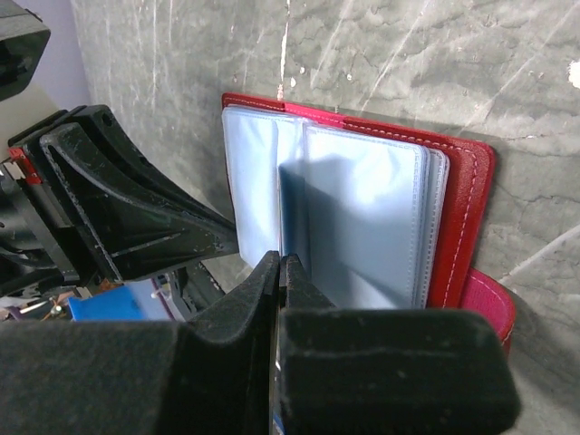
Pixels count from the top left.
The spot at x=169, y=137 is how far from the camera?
I'd estimate 31.9 cm.
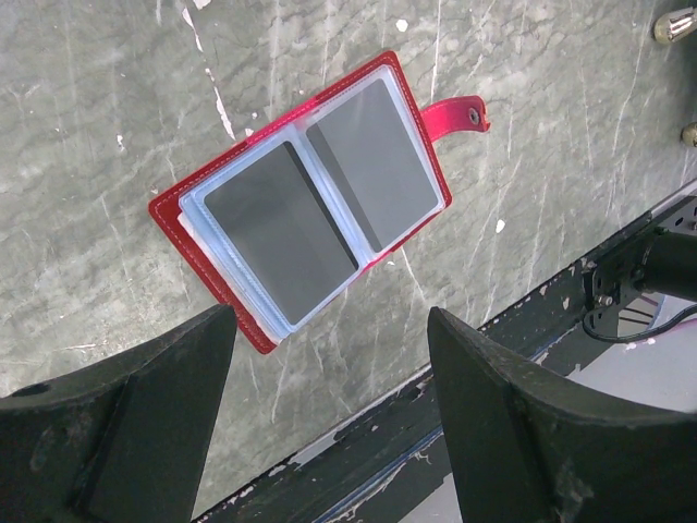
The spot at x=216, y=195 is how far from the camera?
I'd estimate 20.1 cm.
